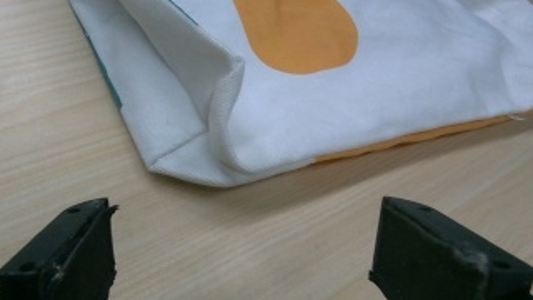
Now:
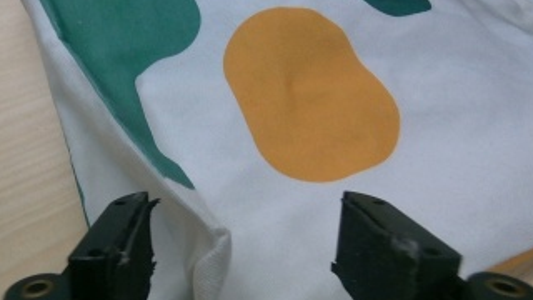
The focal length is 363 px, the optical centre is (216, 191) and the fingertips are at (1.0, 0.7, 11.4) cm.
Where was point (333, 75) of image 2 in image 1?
[311, 2]
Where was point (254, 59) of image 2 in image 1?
out of view
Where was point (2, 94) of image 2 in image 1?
out of view
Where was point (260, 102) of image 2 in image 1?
[254, 13]
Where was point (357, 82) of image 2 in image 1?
[329, 9]
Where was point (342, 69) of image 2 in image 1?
out of view
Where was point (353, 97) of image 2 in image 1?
[325, 19]
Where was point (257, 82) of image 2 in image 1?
out of view
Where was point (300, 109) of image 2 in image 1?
[284, 22]
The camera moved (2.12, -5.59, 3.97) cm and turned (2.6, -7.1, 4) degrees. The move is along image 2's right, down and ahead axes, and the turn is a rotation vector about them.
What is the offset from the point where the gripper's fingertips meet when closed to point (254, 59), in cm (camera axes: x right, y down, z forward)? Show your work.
In image 1: out of view, so can't triangulate
Depth by eye ≈ 20.8 cm
Right of the camera = (x − centre x) × depth / focal length = (254 − 216) × 20.8 / 363 = 2.2 cm
Down from the camera = (y − centre y) × depth / focal length = (59 − 191) × 20.8 / 363 = -7.6 cm
Offset = (right, down, depth) − fingertips = (2.2, -7.6, 20.8) − (1.0, 0.7, 11.4) = (1.2, -8.3, 9.4) cm
Between the fingers? no
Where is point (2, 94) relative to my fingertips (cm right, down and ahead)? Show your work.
In image 1: out of view, so can't triangulate
Depth by eye ≈ 22.8 cm
Right of the camera ≈ -13.6 cm
Down from the camera ≈ -6.2 cm
Offset = (right, down, depth) − fingertips = (-13.6, -6.2, 22.8) − (1.0, 0.7, 11.4) = (-14.6, -6.9, 11.4) cm
Between the fingers? no
